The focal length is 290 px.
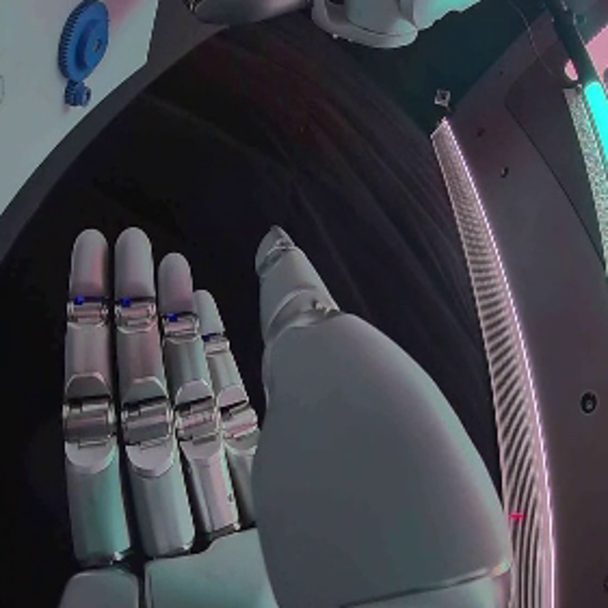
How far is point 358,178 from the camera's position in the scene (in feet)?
3.799

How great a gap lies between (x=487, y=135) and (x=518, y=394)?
1.827m

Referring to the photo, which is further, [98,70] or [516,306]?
[516,306]

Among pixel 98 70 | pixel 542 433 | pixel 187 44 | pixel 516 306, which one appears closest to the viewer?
pixel 98 70

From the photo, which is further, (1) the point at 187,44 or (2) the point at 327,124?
(2) the point at 327,124

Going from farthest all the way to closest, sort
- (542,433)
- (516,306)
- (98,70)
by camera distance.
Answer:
(516,306) → (542,433) → (98,70)

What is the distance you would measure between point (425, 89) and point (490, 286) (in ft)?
6.453

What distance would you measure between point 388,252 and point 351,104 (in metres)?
0.890

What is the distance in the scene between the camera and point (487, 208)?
6.103 feet

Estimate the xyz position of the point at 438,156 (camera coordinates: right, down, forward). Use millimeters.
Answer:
(1258, -1140, 2510)

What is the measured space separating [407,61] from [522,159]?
1402 millimetres

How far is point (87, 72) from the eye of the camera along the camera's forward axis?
0.643 ft

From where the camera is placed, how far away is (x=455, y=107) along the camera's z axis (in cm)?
264.9

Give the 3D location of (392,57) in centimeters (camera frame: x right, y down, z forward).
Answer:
(85.4, -193.1, 243.6)

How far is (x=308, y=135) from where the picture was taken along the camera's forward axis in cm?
104.6

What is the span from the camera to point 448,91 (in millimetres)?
2568

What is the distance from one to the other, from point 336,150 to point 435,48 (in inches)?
87.74

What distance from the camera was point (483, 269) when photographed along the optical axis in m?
1.630

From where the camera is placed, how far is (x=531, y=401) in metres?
1.128

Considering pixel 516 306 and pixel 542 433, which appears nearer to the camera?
pixel 542 433

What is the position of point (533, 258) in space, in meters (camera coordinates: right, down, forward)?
(1.329, -0.255, 1.405)

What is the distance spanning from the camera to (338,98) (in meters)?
1.461

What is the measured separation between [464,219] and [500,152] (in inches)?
23.38
